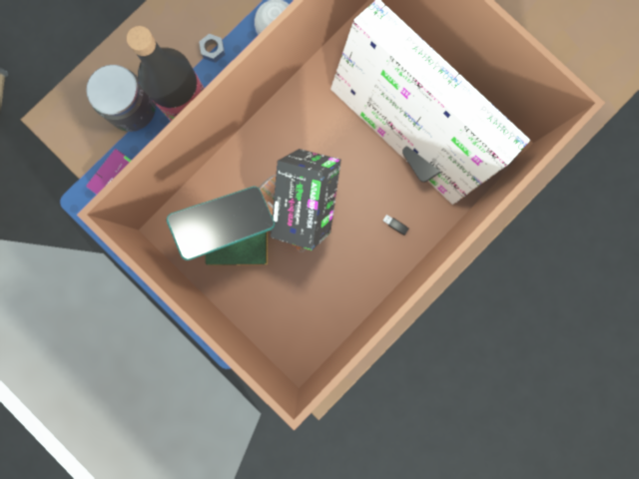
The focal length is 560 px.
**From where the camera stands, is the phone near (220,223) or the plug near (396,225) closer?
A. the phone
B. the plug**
A

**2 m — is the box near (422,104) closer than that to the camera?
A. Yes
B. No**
A

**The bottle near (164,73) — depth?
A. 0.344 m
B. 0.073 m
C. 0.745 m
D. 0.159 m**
C

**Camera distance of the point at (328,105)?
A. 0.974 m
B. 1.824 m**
A

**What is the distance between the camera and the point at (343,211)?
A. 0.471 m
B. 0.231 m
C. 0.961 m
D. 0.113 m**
C

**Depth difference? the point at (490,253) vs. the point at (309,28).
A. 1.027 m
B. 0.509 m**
A

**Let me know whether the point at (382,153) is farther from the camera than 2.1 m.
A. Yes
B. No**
B

